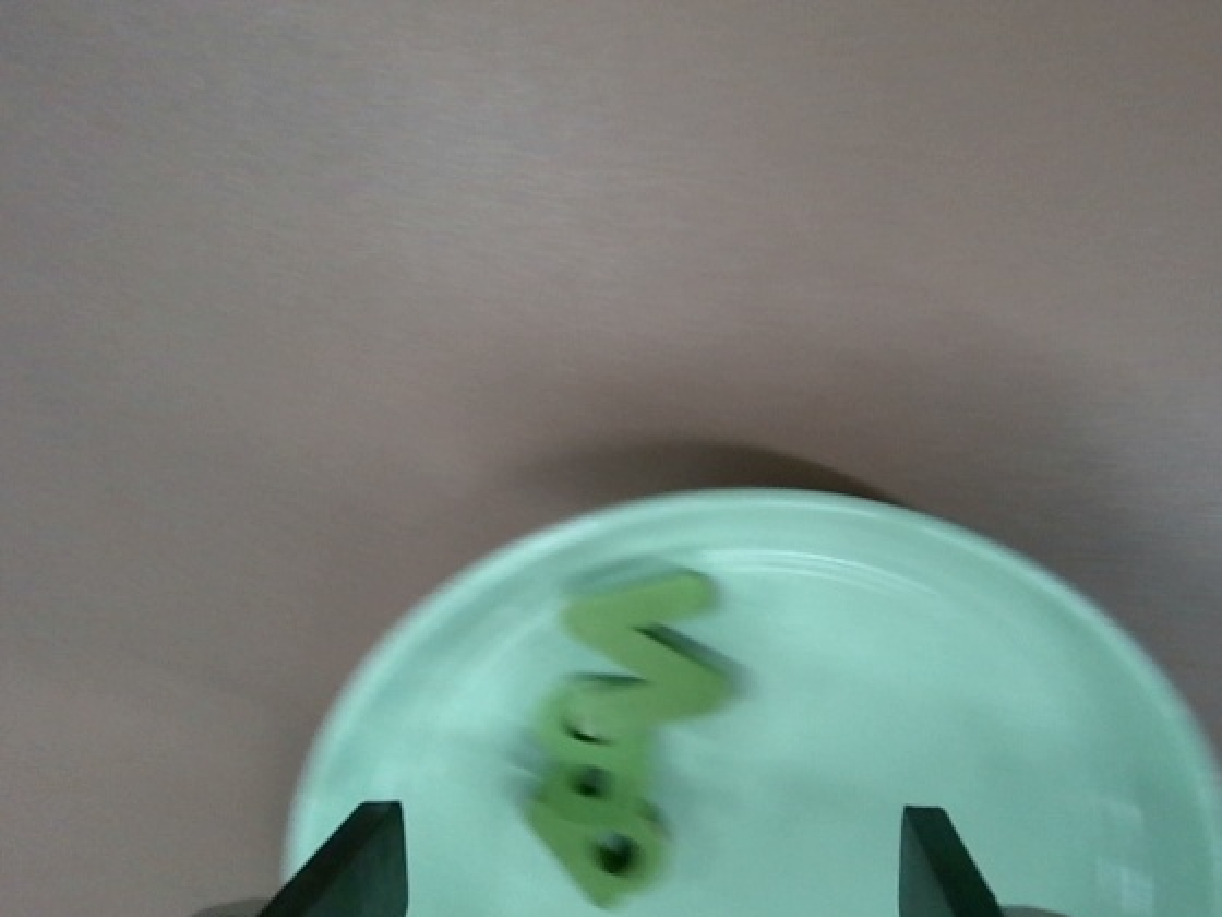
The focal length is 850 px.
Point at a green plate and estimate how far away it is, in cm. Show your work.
Location: (919, 667)
Endpoints: (306, 768), (1216, 768)
Size in pixels = 1216 - 306 = 910 px
Actual size ≈ 18.2 cm
Depth = focal length · actual size / size in pixels = 850 · 18.2 / 910 = 17.0 cm
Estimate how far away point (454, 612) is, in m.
0.168
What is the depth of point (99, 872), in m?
0.212
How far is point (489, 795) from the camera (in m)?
0.197
